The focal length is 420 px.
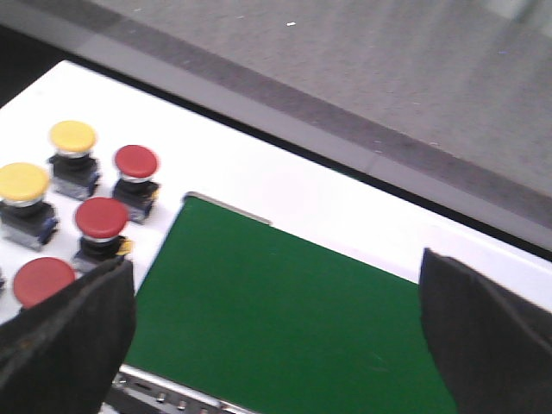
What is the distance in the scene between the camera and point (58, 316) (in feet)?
0.228

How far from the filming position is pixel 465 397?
0.084 meters

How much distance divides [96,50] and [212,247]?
1.102ft

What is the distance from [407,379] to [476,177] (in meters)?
0.281

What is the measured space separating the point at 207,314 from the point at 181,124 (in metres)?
0.285

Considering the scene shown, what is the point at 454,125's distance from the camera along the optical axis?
21.10 inches

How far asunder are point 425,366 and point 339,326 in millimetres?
74

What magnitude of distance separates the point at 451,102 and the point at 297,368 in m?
0.436

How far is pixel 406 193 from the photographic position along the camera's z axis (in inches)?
22.16

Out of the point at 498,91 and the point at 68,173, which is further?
the point at 498,91

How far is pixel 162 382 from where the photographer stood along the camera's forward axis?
0.266 metres

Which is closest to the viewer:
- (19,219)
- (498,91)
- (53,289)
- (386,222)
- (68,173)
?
(53,289)

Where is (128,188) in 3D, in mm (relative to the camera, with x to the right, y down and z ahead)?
(-132, 0, 379)

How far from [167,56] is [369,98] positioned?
0.809 feet

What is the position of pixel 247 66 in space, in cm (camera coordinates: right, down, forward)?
(-3.4, -13.8, 48.2)

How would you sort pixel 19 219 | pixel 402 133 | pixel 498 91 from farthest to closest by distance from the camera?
pixel 498 91, pixel 402 133, pixel 19 219

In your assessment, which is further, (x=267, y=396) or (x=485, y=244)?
(x=485, y=244)

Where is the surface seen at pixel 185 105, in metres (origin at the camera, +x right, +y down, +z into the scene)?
(-0.119, -0.107, 0.551)

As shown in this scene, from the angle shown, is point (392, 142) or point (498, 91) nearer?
point (392, 142)

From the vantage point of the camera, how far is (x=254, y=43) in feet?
1.700

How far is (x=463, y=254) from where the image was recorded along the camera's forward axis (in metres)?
0.526

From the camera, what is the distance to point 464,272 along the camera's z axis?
8.8 centimetres

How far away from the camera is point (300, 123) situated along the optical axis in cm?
52.3
